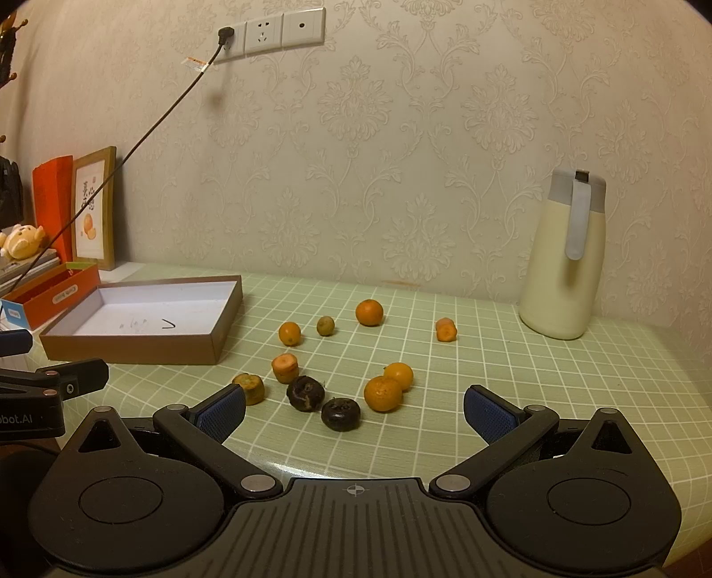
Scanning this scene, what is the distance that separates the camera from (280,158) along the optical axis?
2.011 feet

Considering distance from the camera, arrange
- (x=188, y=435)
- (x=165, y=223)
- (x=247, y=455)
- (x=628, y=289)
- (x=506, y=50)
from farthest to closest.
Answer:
1. (x=165, y=223)
2. (x=628, y=289)
3. (x=506, y=50)
4. (x=247, y=455)
5. (x=188, y=435)

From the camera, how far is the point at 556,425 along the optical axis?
78mm

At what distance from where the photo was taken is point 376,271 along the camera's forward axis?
0.669 metres

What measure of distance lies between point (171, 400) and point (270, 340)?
0.173m

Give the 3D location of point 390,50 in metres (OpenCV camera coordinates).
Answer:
(0.062, -0.471, 0.476)

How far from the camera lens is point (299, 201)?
0.643m

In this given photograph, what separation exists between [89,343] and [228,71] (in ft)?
1.968

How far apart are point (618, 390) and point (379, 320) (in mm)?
384

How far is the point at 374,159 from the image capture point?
576mm

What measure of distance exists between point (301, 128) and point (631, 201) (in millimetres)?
676

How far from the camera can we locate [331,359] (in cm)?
43.5

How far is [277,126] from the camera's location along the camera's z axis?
0.586m

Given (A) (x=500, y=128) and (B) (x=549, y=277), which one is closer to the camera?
(B) (x=549, y=277)

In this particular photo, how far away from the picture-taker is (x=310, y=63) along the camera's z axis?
1.691 ft

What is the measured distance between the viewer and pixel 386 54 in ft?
1.577

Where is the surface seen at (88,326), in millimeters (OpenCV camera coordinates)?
(-493, 36, 466)

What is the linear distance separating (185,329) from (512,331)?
0.529 metres

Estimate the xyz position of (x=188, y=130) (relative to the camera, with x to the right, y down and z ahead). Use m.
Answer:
(-0.393, -0.410, 0.624)

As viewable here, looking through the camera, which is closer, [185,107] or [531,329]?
[531,329]

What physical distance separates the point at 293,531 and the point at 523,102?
65.7cm

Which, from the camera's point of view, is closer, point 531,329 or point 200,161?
point 531,329

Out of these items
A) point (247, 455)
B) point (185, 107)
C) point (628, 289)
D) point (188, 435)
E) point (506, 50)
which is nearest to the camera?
point (188, 435)
